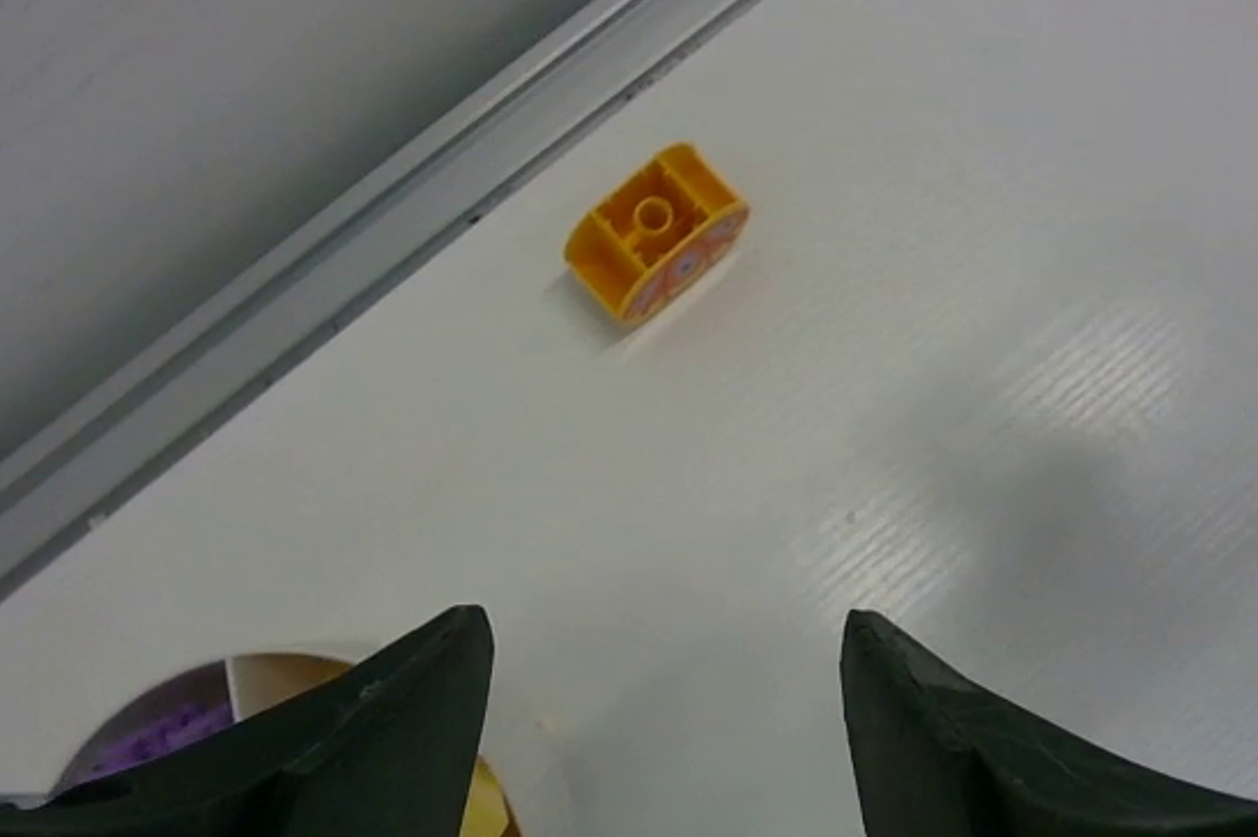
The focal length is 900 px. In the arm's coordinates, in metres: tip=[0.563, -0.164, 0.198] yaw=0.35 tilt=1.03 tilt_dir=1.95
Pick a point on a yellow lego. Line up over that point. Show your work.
Yellow lego: at (672, 221)
Going straight down, the gripper lands at: (708, 644)
Error right in the picture ≈ -0.009 m
Error up in the picture ≈ 0.145 m
Picture right, in the arm's axes = (cos(yaw), sin(yaw)) = (cos(0.35), sin(0.35)) = (0.939, 0.343)
Picture up, in the arm's axes = (-sin(yaw), cos(yaw)) = (-0.343, 0.939)
Move = error right · picture right + error up · picture up = -0.009 · (0.939, 0.343) + 0.145 · (-0.343, 0.939) = (-0.058, 0.133) m
Target = tip + move = (0.563, -0.164) + (-0.058, 0.133) = (0.505, -0.031) m
Length of the move = √((-0.058)² + 0.133²) = 0.145 m
Lined up before moving (within 0.02 m)? 0.145 ≥ 0.02, so no
